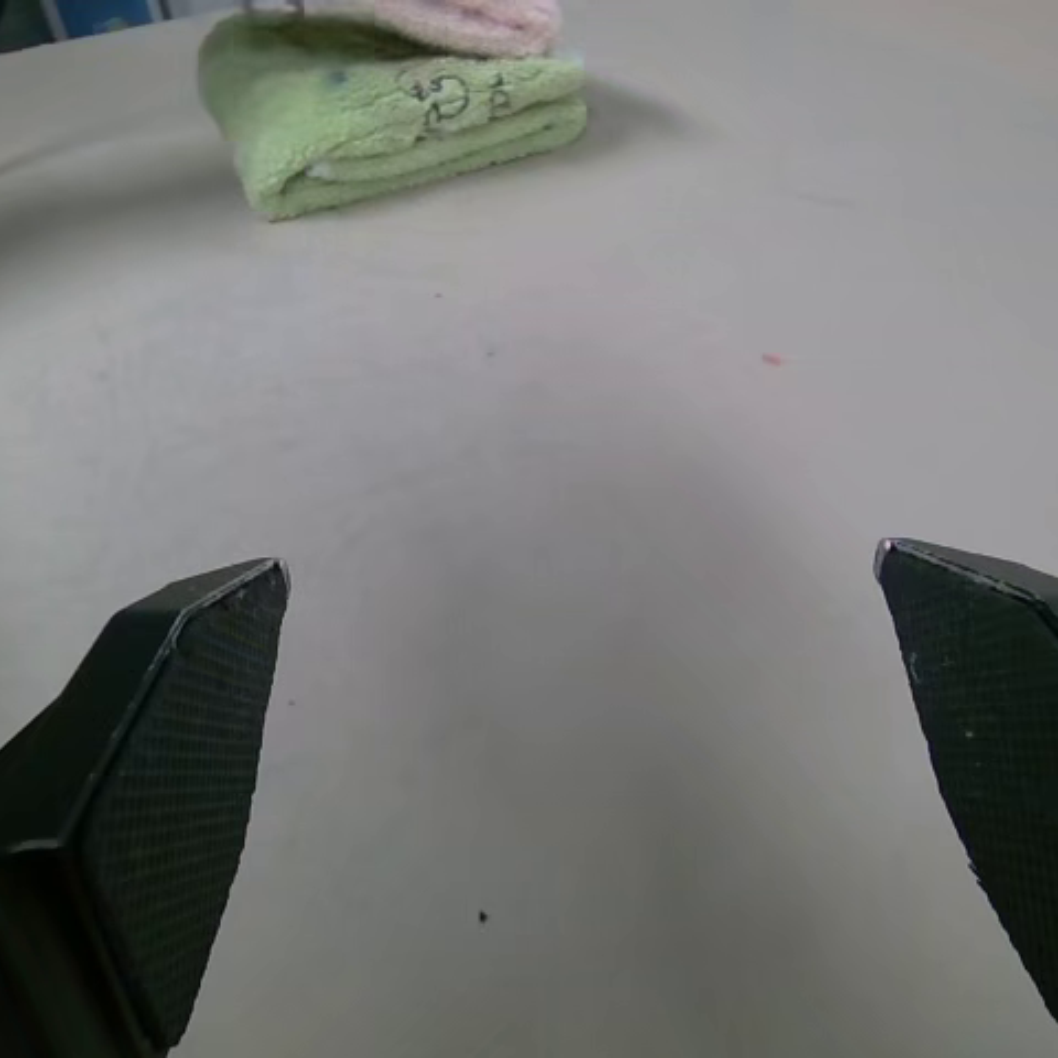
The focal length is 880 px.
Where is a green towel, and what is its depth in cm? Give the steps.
Position in the image: (336, 111)
Edges: (220, 126), (514, 59)
Size in the image = sqrt((514 - 220)^2 + (126 - 59)^2) = 302 px
Physical size ≈ 13.3 cm
Depth = focal length * physical size / size in the image = 880 * 13.3 / 302 = 38.8 cm
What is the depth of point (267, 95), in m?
0.369
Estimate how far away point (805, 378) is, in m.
0.289
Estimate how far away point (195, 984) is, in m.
0.072
